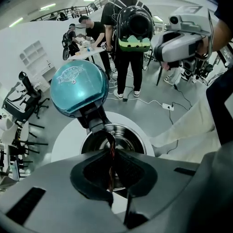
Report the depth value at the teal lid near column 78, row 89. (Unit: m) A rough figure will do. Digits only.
0.13
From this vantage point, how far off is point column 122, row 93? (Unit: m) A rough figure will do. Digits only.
1.15
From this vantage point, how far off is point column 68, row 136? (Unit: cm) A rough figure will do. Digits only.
31
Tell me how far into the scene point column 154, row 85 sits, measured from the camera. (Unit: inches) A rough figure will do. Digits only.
51
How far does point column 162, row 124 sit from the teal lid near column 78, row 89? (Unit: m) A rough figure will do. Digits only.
1.10
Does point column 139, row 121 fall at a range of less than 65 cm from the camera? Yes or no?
no
